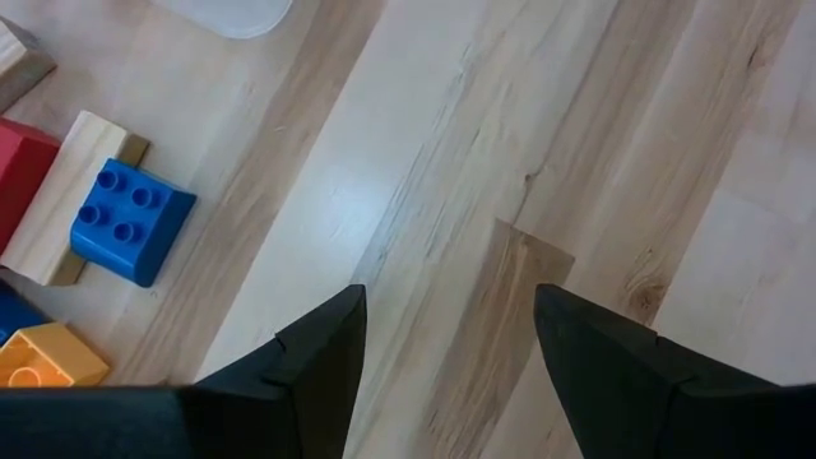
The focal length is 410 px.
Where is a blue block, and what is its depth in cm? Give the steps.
Location: (134, 211)
Endpoints: (106, 267), (151, 176)
Apparent span = √((151 − 106)² + (267 − 176)²) = 102 px
Actual span ≈ 4.4 cm
Depth = focal length × actual span ÷ apparent span = 410 × 4.4 ÷ 102 = 17.7 cm
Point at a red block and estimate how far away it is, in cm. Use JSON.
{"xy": [29, 147], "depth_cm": 16.7}
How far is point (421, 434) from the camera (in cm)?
18.5
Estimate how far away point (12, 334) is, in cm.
16.9
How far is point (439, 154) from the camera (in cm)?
19.1
